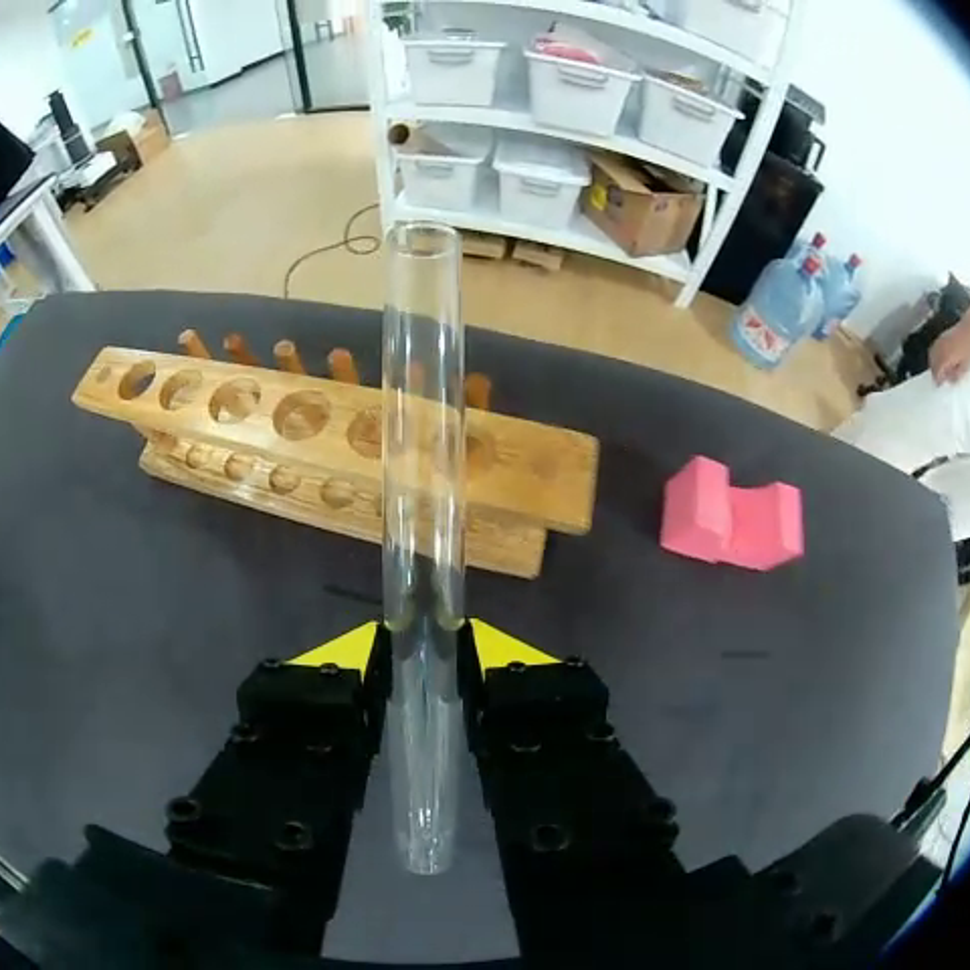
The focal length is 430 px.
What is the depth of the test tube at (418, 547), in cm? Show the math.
Real size: about 2.1 cm
Opposite edges: (382, 547), (463, 547)
Size in the image = 463 - 382 = 81 px
Depth = focal length * real size / size in the image = 430 * 2.1 / 81 = 11.1 cm
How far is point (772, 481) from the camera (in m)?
0.231
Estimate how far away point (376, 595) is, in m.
0.205
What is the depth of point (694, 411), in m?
0.252
